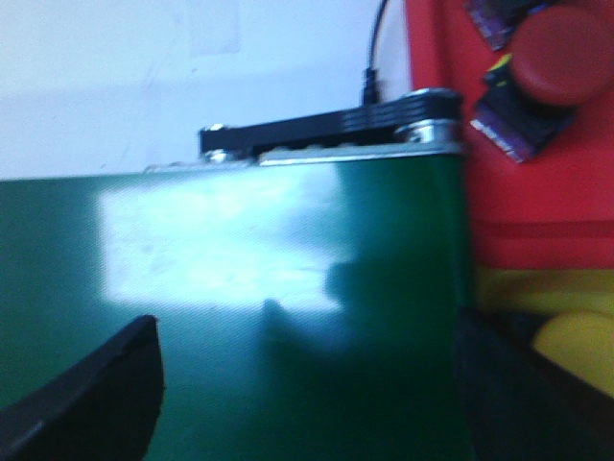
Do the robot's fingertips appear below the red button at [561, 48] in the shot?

Yes.

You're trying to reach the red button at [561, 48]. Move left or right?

right

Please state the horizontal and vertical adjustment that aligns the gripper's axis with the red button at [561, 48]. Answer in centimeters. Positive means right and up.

[8.8, 6.8]

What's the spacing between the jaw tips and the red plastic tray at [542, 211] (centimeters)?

16.7

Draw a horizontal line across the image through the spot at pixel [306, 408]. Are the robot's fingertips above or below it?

Above.

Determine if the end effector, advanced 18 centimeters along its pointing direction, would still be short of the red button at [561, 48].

No.

